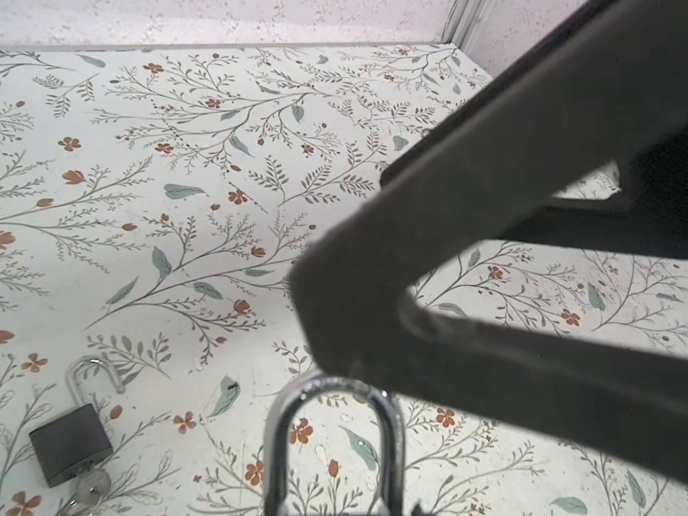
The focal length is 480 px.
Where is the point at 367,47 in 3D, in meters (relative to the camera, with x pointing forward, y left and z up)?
(0.686, -0.031, 0.280)

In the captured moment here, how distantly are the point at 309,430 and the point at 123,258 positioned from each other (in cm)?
17.5

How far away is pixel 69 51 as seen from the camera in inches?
19.04

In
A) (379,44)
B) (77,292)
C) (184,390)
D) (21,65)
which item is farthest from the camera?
(379,44)

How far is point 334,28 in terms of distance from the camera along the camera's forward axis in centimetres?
70.2

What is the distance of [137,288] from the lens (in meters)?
0.325

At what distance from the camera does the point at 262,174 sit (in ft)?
1.449

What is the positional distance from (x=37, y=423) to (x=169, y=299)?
0.103 m

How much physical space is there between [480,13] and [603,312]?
54.3cm

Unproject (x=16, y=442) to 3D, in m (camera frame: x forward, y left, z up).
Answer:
(0.245, 0.172, -0.091)

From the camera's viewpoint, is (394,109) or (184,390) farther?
(394,109)

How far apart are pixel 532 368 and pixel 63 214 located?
374 mm

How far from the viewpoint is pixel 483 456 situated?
0.319 meters

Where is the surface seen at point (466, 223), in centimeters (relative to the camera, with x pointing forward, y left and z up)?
(5.0, -1.3, 0.3)

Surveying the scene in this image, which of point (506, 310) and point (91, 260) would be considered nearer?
point (91, 260)

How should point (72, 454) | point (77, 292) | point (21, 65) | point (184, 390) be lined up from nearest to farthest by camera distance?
1. point (72, 454)
2. point (184, 390)
3. point (77, 292)
4. point (21, 65)

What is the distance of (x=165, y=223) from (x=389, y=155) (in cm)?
25.5

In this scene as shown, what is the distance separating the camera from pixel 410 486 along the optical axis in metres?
0.291

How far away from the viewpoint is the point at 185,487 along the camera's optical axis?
0.255 meters

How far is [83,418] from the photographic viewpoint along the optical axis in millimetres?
252

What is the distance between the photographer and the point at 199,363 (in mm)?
303

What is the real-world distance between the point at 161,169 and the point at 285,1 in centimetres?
34.3

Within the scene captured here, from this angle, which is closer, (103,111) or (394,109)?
(103,111)
